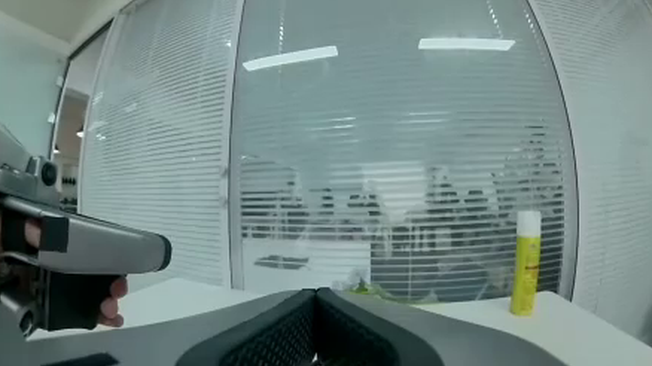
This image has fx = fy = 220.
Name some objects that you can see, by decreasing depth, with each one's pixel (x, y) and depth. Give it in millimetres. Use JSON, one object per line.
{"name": "ceiling light", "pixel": [296, 57], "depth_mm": 667}
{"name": "ceiling light", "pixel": [438, 43], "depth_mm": 574}

